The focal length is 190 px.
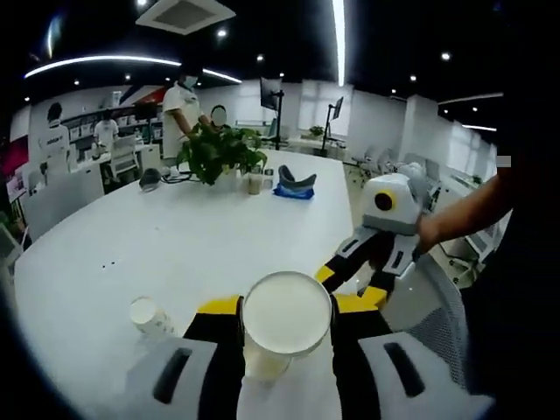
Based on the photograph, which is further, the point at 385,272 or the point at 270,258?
the point at 270,258

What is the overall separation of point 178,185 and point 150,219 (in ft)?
1.17

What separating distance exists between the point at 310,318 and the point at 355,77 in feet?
18.49

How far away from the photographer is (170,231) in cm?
49.8

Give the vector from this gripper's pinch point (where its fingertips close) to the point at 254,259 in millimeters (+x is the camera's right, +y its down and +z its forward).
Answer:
(-72, 74, 321)

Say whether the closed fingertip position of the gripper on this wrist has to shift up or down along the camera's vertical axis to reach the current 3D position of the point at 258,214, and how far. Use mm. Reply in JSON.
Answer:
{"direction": "up", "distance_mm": 32}

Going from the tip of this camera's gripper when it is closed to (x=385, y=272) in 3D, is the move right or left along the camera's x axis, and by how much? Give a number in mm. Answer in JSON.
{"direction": "right", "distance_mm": 107}

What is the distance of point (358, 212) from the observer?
8.511ft

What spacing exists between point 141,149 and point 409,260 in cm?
329.7

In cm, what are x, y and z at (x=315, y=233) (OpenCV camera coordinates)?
(9.9, 7.5, 57.9)

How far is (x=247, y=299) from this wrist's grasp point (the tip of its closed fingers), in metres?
0.03

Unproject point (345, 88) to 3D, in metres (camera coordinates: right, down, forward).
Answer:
(1.798, -3.564, 4.406)

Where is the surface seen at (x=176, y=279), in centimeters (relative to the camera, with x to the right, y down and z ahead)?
(-24.3, 15.8, 34.5)

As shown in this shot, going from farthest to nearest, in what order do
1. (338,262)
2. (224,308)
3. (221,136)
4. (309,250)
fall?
(221,136) > (309,250) > (338,262) > (224,308)

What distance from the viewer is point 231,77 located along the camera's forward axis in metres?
4.56

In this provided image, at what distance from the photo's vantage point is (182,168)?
1.09 metres

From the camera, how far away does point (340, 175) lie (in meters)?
1.29

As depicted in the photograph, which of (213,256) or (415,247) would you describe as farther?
(213,256)

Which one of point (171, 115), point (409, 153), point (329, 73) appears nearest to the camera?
point (171, 115)

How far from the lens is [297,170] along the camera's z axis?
1.27 m

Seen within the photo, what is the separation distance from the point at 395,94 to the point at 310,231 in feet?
18.84

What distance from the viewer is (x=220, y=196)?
2.510ft

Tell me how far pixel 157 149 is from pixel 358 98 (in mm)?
5240

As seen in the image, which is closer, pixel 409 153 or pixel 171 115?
pixel 171 115

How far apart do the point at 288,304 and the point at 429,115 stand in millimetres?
5299

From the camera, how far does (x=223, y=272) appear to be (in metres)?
0.39

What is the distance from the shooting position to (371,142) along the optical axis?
4678 mm
